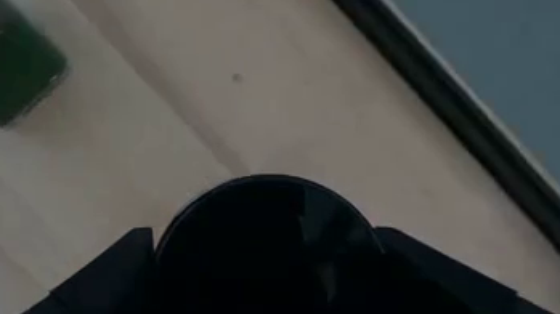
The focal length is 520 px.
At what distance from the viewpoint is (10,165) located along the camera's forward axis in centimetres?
20.7

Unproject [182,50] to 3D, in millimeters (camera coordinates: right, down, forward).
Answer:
(-70, -76, 364)

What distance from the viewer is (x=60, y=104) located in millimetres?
214

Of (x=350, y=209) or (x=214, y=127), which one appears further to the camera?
(x=214, y=127)

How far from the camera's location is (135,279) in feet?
0.25

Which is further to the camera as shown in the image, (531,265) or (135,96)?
(531,265)

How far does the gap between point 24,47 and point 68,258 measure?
0.281 ft

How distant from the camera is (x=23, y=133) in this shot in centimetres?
21.0

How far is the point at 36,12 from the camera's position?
0.22m

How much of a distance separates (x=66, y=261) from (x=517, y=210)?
312 mm

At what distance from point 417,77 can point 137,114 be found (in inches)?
8.73

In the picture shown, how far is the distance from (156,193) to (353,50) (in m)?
0.22

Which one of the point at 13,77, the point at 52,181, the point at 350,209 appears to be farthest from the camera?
the point at 52,181

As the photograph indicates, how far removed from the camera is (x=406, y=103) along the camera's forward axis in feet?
1.26

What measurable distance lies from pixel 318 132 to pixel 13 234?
0.735 feet

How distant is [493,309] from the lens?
0.238 feet

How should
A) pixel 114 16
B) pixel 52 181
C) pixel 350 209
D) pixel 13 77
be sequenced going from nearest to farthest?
1. pixel 350 209
2. pixel 13 77
3. pixel 52 181
4. pixel 114 16

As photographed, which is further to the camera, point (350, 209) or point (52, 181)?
point (52, 181)

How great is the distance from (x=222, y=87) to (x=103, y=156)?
0.542 ft

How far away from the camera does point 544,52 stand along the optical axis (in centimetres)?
119.9

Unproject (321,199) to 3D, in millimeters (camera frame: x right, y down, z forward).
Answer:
(7, 7, 93)

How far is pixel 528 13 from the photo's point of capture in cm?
120.3

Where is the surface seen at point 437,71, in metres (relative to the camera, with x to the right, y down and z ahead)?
(0.105, -0.059, 0.370)
